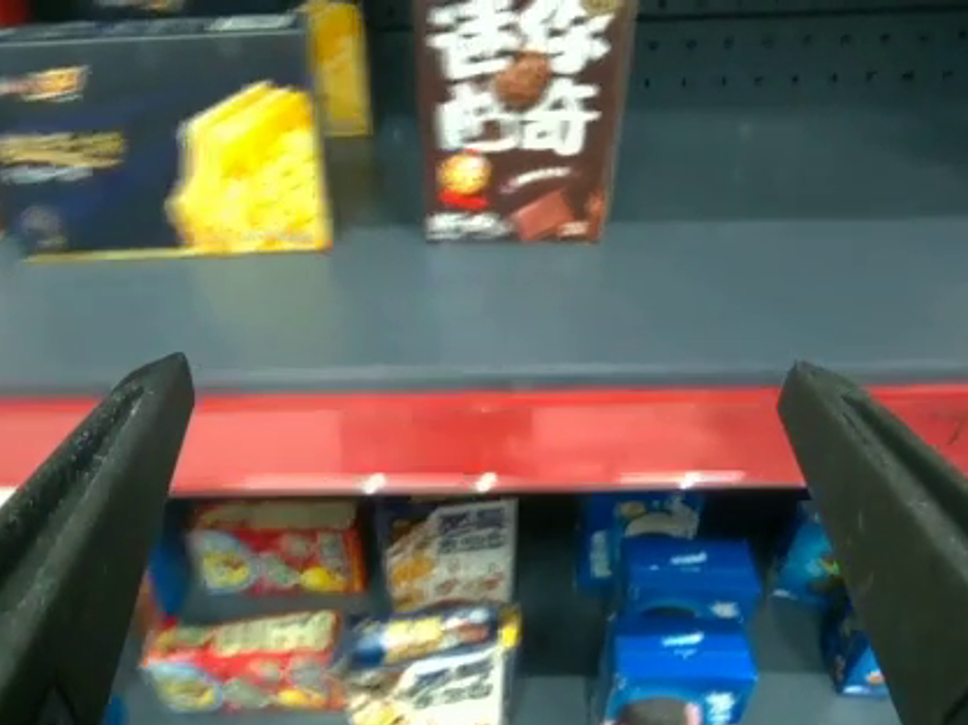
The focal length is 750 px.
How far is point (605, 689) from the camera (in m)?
0.561
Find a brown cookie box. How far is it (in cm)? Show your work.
Position in the image: (522, 116)
Endpoints: (422, 120), (619, 120)
Size in pixels = 619 - 422 = 197 px
True size ≈ 9.0 cm
Distance from the camera = focal length × true size / size in pixels = 750 × 9.0 / 197 = 34.3 cm
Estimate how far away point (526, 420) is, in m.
0.307
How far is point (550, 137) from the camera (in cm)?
34.7
